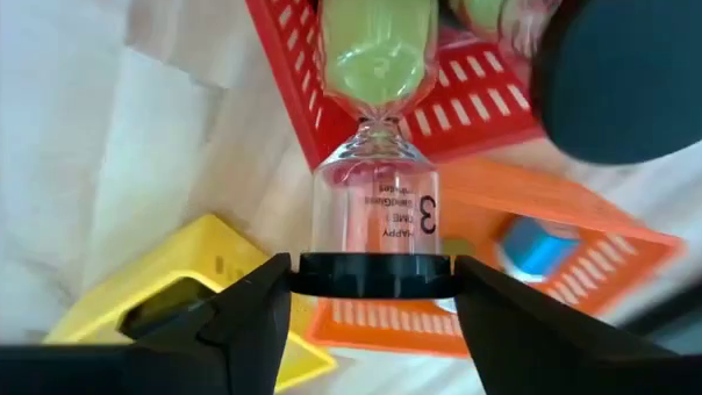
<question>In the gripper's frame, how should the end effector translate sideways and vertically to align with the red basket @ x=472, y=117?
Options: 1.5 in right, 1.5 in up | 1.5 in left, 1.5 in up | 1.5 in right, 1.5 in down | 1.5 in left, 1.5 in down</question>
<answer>1.5 in right, 1.5 in up</answer>
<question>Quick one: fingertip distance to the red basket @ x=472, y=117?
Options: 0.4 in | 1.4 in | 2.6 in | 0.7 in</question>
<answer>2.6 in</answer>
